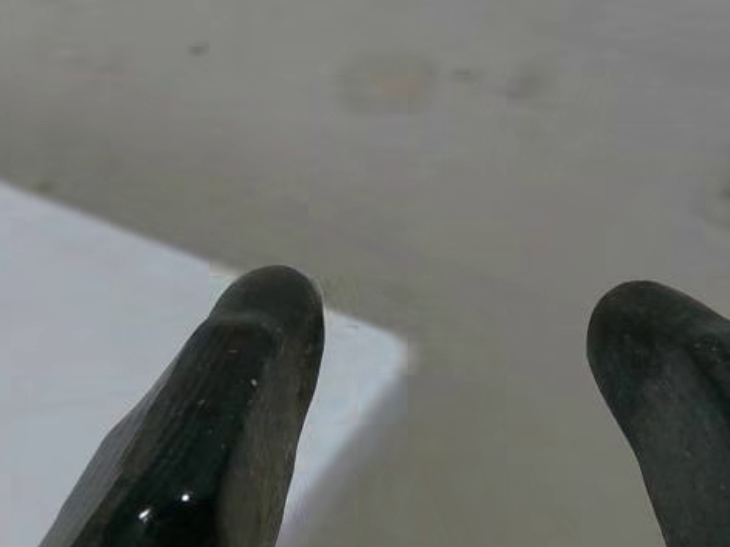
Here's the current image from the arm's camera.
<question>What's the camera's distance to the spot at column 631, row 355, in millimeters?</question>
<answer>88 mm</answer>
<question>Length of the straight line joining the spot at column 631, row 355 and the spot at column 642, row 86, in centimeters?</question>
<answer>36.0 cm</answer>
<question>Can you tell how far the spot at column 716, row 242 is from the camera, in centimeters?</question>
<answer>40.6 cm</answer>
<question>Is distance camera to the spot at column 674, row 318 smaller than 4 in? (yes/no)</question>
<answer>yes</answer>
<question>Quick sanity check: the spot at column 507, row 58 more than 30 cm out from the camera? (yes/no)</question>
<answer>yes</answer>
